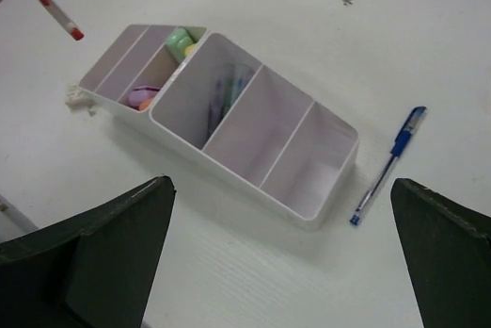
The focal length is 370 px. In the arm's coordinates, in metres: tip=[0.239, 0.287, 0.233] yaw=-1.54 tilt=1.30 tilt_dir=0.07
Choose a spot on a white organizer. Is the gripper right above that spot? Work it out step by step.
White organizer: at (229, 173)
Going straight down, the gripper lands at: (316, 257)
Error right in the picture ≈ -0.063 m
Error up in the picture ≈ 0.054 m
Picture right, in the arm's axes = (cos(yaw), sin(yaw)) = (cos(-1.54), sin(-1.54)) = (0.031, -1.000)
Picture up, in the arm's axes = (-sin(yaw), cos(yaw)) = (1.000, 0.031)
Move = error right × picture right + error up × picture up = -0.063 × (0.031, -1.000) + 0.054 × (1.000, 0.031) = (0.052, 0.065) m
Target = tip + move = (0.239, 0.287) + (0.052, 0.065) = (0.291, 0.352) m
Length of the move = √(0.052² + 0.065²) = 0.083 m
Lined up (within 0.02 m)? 0.083 ≥ 0.02, so no
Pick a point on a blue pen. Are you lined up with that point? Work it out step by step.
Blue pen: at (388, 164)
Going straight down, the gripper lands at: (316, 257)
Error right in the picture ≈ 0.078 m
Error up in the picture ≈ 0.090 m
Picture right, in the arm's axes = (cos(yaw), sin(yaw)) = (cos(-1.54), sin(-1.54)) = (0.031, -1.000)
Picture up, in the arm's axes = (-sin(yaw), cos(yaw)) = (1.000, 0.031)
Move = error right × picture right + error up × picture up = 0.078 × (0.031, -1.000) + 0.090 × (1.000, 0.031) = (0.092, -0.075) m
Target = tip + move = (0.239, 0.287) + (0.092, -0.075) = (0.331, 0.212) m
Length of the move = √(0.092² + (-0.075)²) = 0.119 m
Lined up (within 0.02 m)? 0.119 ≥ 0.02, so no
